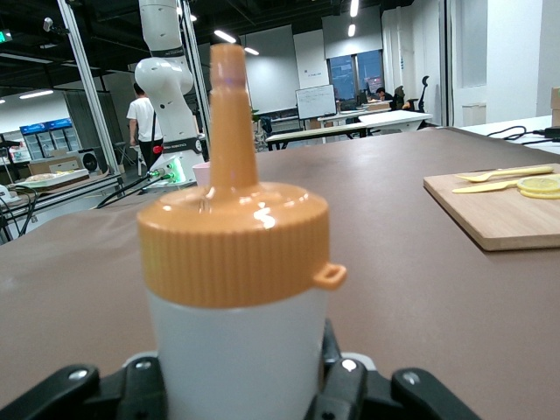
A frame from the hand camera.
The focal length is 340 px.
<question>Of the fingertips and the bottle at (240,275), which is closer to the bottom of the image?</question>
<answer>the fingertips</answer>
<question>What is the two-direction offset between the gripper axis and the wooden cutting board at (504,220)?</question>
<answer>right by 28.5 centimeters; up by 1.9 centimeters</answer>
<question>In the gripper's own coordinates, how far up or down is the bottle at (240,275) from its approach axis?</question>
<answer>up by 5.4 centimeters</answer>
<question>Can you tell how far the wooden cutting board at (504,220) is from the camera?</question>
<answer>about 41.0 centimeters</answer>
